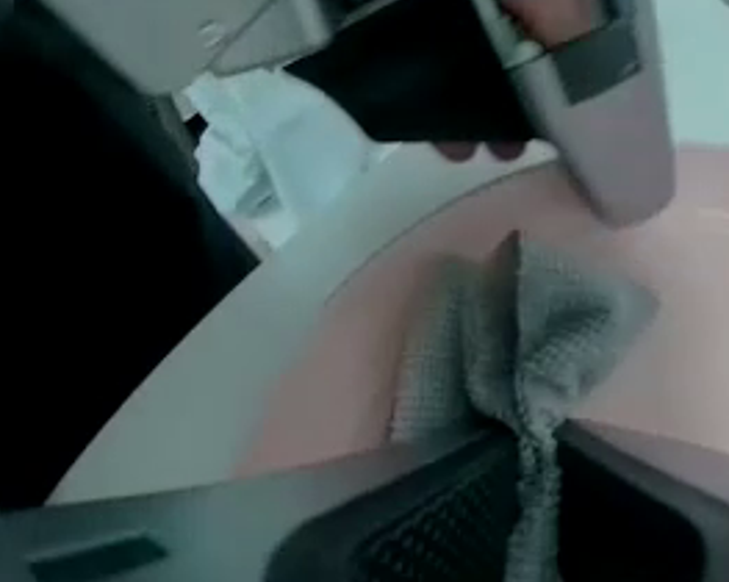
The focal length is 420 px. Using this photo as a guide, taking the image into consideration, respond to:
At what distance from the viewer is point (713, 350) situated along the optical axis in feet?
0.32

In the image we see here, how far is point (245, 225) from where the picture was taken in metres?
0.58

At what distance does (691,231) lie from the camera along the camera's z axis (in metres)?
0.10

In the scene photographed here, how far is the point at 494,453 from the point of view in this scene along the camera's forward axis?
0.251 ft

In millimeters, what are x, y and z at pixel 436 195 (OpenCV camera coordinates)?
(28, -38, 167)

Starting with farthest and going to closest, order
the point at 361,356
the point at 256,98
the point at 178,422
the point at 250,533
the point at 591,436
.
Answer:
the point at 256,98, the point at 178,422, the point at 361,356, the point at 591,436, the point at 250,533

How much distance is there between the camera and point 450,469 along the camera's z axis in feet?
0.23

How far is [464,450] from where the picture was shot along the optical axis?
0.08 m

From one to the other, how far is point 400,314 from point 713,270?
101mm

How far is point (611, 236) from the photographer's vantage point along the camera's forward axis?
11.6 cm

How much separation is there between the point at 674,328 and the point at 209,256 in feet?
0.79

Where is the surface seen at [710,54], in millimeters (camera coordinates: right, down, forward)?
(182, -131, 151)

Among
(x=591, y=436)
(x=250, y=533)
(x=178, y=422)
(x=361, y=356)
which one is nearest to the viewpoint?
(x=250, y=533)

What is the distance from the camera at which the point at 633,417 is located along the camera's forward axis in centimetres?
10.2

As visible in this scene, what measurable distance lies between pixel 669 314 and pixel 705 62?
164 mm

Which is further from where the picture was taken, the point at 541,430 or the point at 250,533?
the point at 541,430

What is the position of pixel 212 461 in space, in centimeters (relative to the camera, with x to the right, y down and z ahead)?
(-5.3, 5.7, 14.9)

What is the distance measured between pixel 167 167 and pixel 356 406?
0.585 ft

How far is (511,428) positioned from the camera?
85mm

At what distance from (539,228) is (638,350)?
0.05 meters

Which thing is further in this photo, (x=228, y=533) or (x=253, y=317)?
(x=253, y=317)

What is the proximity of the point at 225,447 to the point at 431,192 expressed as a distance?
0.12 metres

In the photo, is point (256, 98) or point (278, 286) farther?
point (256, 98)
